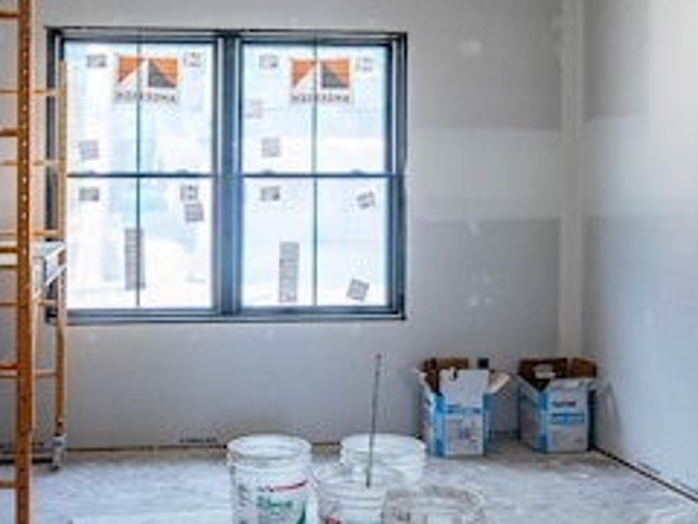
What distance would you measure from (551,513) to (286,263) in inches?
78.6

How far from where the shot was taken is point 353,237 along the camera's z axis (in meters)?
5.76

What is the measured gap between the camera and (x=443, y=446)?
17.6 ft

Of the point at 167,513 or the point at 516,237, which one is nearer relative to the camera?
the point at 167,513

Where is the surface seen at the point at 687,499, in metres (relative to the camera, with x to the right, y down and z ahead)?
(1.36, 0.95, 4.53)

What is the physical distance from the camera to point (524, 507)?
441 cm

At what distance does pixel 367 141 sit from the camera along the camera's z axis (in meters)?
5.76

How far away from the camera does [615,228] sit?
532 cm

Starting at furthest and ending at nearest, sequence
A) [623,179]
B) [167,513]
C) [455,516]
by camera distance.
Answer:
[623,179] > [167,513] > [455,516]

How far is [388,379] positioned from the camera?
570 cm

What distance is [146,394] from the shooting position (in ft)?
18.2

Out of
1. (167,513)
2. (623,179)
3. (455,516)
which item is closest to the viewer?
(455,516)

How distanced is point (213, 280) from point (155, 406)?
66 cm

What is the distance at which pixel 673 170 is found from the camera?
4.70 m

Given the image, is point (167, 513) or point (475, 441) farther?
point (475, 441)

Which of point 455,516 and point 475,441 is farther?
point 475,441

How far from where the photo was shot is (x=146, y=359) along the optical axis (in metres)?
5.54

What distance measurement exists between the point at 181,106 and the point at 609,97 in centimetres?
205

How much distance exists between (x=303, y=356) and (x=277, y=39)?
1550 mm

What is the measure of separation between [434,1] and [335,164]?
943mm

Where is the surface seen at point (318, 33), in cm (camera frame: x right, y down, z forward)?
(-14, -111, 566)

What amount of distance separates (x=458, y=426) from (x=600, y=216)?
4.01 feet

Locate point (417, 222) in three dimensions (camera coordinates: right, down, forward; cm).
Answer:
(34, -19, 570)
